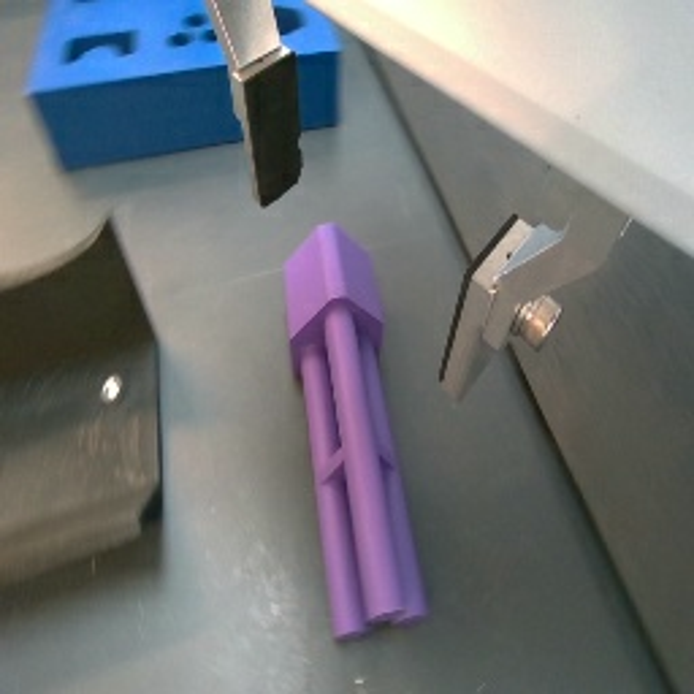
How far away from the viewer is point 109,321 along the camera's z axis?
23.1 cm

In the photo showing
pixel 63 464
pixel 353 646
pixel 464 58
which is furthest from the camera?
pixel 63 464

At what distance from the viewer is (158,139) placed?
1.099 ft

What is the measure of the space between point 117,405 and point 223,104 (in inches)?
7.81

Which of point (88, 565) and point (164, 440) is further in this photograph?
point (164, 440)

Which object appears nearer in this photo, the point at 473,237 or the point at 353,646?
the point at 353,646

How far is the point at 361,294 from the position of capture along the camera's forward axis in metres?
0.23

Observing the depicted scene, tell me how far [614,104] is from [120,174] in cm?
35.1

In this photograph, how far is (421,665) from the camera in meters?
0.18

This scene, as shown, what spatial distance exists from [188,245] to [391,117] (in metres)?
0.20

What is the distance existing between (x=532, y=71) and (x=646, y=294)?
0.18 meters

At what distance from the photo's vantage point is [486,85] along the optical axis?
0.08m

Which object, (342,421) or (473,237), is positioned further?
(473,237)

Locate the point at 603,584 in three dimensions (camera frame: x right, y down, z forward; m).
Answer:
(0.125, 0.084, 0.199)

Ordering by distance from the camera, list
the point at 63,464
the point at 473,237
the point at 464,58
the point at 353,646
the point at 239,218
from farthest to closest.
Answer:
the point at 239,218
the point at 473,237
the point at 63,464
the point at 353,646
the point at 464,58

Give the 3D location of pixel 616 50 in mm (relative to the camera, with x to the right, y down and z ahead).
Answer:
(42, -34, 64)

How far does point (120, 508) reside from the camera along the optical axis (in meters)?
0.19

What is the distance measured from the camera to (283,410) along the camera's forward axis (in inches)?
9.38

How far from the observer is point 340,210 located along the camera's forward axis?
316 mm

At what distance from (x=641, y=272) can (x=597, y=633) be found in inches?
5.15

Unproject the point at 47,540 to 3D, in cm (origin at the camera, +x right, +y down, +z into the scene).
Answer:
(-11.9, 6.0, 17.1)

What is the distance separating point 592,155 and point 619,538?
17.9 cm

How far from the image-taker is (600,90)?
0.07 metres
